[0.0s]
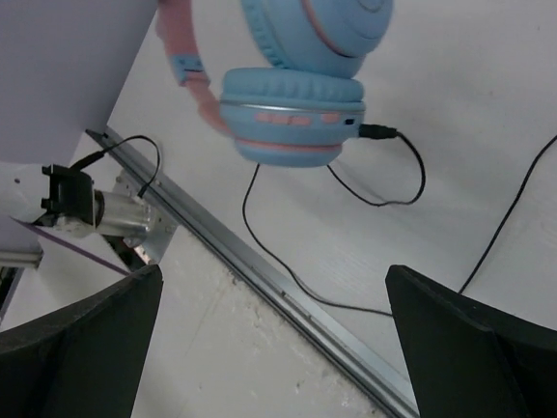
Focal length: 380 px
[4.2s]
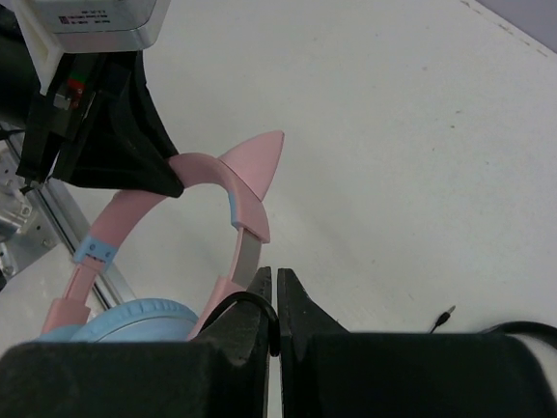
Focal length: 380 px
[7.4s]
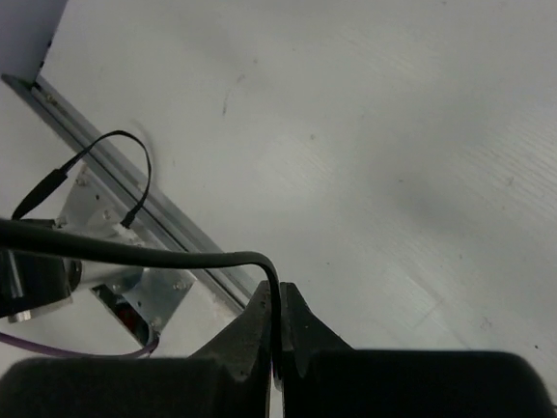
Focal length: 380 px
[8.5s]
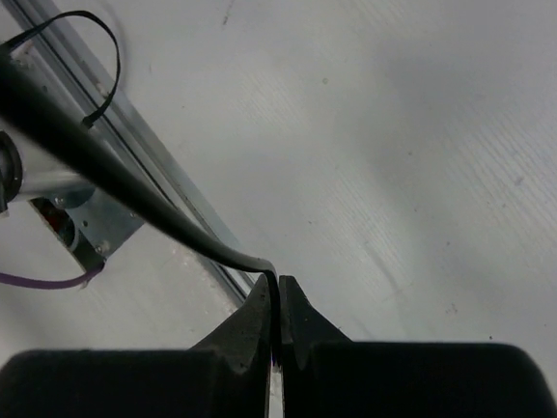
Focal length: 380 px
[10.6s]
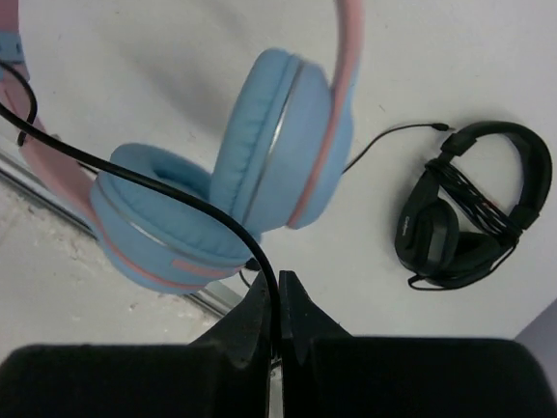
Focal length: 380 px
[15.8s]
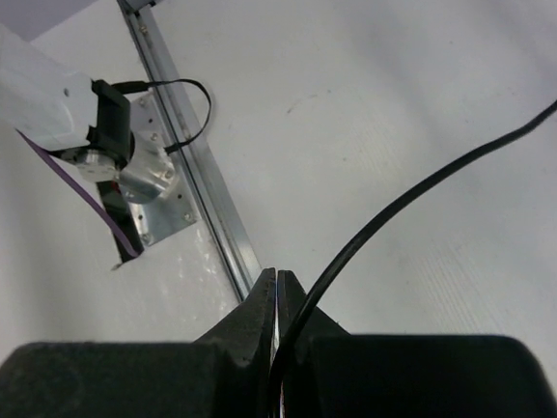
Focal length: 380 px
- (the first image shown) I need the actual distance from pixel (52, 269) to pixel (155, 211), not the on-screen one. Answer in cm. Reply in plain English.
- I'd say 34.9 cm.
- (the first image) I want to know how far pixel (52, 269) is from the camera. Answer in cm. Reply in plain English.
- Depth: 77.9 cm.
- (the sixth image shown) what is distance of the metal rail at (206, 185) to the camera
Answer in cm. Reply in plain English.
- Close to 48.7 cm.
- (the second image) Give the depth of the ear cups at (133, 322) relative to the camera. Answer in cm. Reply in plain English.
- The ear cups at (133, 322) sits about 19.7 cm away.
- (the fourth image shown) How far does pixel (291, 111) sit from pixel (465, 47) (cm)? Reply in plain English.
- That's roughly 13.2 cm.
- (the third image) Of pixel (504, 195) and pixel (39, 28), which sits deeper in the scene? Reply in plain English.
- Pixel (39, 28) is further.
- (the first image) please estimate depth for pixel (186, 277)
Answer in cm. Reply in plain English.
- I'd estimate 53.6 cm.
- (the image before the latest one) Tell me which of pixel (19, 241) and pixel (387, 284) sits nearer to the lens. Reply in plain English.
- Pixel (19, 241) is the nearer one.
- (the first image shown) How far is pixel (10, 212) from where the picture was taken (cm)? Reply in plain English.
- 44.8 cm from the camera.
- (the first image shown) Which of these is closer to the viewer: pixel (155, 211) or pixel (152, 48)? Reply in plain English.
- Looks like pixel (155, 211).
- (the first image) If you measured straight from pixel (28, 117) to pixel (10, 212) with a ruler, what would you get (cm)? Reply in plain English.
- approx 34.5 cm
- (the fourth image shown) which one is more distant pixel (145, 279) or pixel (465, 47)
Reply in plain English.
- Pixel (145, 279) is more distant.
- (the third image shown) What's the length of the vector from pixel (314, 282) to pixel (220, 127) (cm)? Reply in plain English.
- Around 17.6 cm.
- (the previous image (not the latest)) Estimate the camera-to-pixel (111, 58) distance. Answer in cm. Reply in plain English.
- 35.8 cm from the camera.
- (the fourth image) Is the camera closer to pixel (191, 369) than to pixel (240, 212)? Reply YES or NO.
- YES
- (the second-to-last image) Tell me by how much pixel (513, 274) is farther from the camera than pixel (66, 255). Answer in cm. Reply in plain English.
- Just about 11.3 cm.
